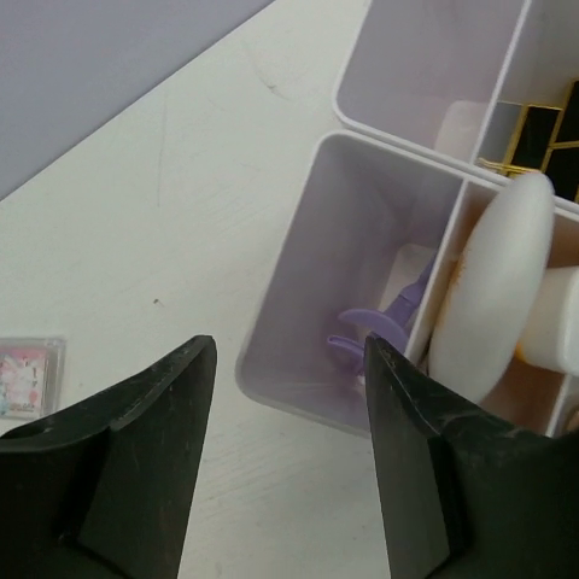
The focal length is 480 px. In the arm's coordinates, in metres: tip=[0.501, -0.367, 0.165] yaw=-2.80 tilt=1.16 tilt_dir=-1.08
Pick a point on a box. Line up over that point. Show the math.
Box: at (290, 272)
Going straight down, the gripper lands at: (328, 361)
Offset right in the picture ≈ -0.003 m
Offset up in the picture ≈ 0.028 m
Picture right, in the arm's axes = (cos(yaw), sin(yaw)) = (cos(-2.80), sin(-2.80)) = (-0.942, -0.335)
Picture up, in the arm's axes = (-sin(yaw), cos(yaw)) = (0.335, -0.942)
Move = offset right × picture right + offset up × picture up = -0.003 × (-0.942, -0.335) + 0.028 × (0.335, -0.942) = (0.012, -0.025) m
New position = tip + move = (0.501, -0.367) + (0.012, -0.025) = (0.513, -0.392) m
Length of the move = √(0.012² + (-0.025)²) = 0.028 m
Lined up before the move (within 0.02 m)? 0.028 ≥ 0.02, so no
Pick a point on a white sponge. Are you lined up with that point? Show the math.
White sponge: at (492, 284)
Going straight down, the gripper lands at: (328, 361)
Offset right in the picture ≈ 0.062 m
Offset up in the picture ≈ 0.015 m
Picture right, in the arm's axes = (cos(yaw), sin(yaw)) = (cos(-2.80), sin(-2.80)) = (-0.942, -0.335)
Picture up, in the arm's axes = (-sin(yaw), cos(yaw)) = (0.335, -0.942)
Move = offset right × picture right + offset up × picture up = 0.062 × (-0.942, -0.335) + 0.015 × (0.335, -0.942) = (-0.053, -0.035) m
New position = tip + move = (0.501, -0.367) + (-0.053, -0.035) = (0.448, -0.402) m
Length of the move = √((-0.053)² + (-0.035)²) = 0.064 m
Lined up (within 0.02 m)? 0.064 ≥ 0.02, so no
